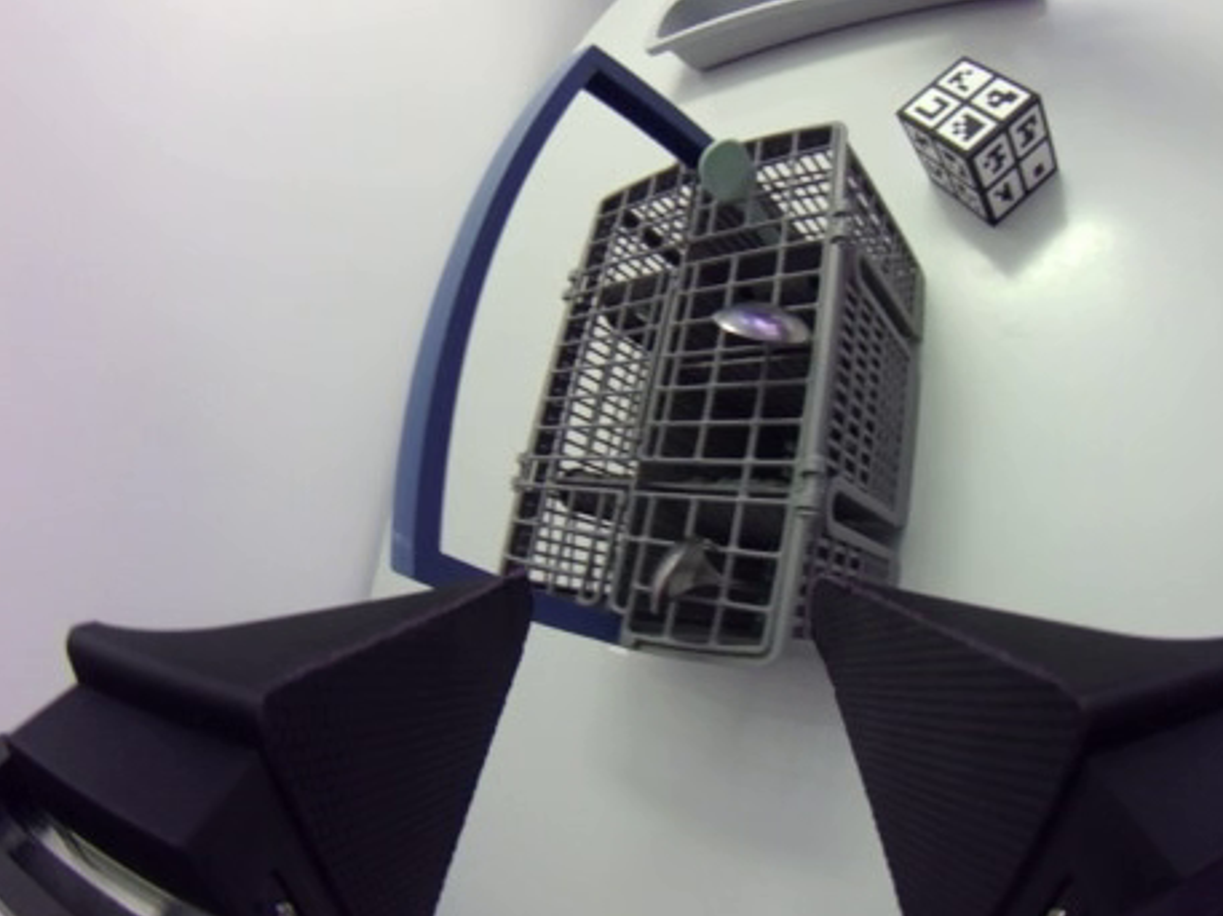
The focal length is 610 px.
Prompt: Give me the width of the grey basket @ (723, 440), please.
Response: 0.176 meters

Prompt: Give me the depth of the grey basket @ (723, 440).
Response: 0.225 meters

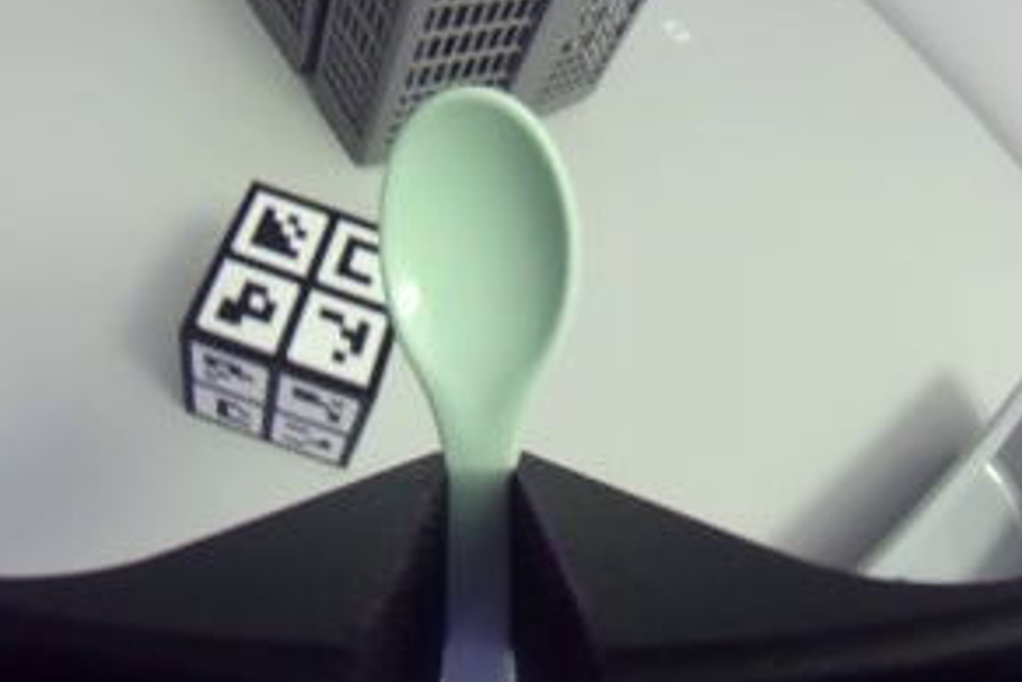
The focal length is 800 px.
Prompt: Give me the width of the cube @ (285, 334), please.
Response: 0.059 meters

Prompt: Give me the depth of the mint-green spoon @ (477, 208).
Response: 0.103 meters

